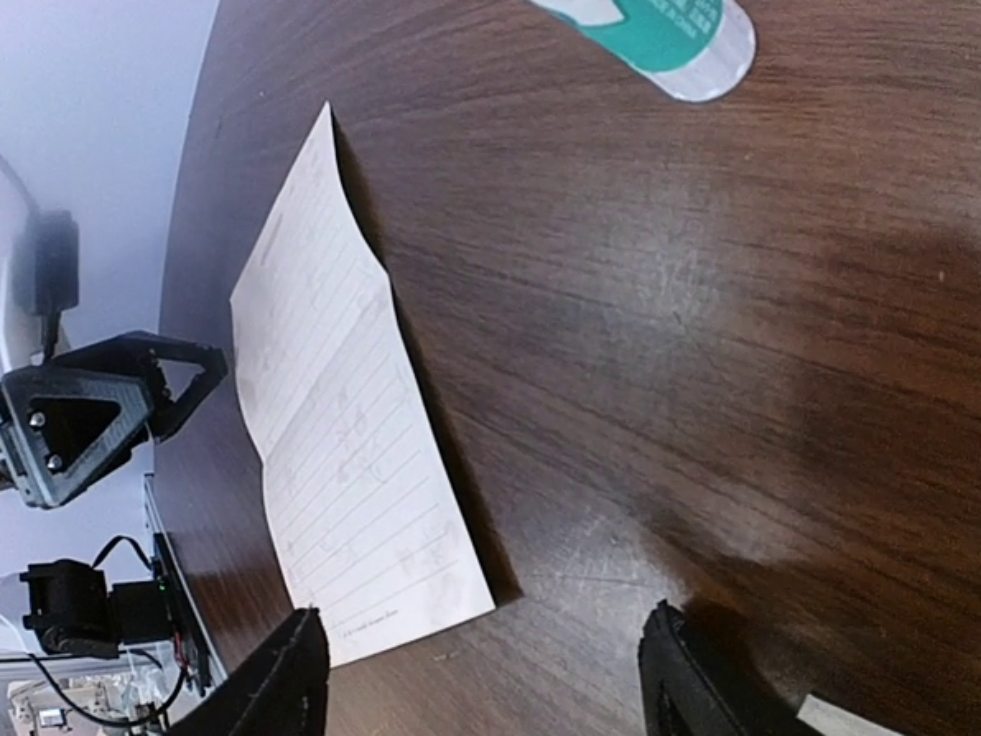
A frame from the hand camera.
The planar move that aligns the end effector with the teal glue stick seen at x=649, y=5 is 0.024m right and 0.105m up.
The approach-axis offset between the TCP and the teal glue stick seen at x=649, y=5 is 0.020m.
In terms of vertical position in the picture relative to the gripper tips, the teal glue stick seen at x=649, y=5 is further up.
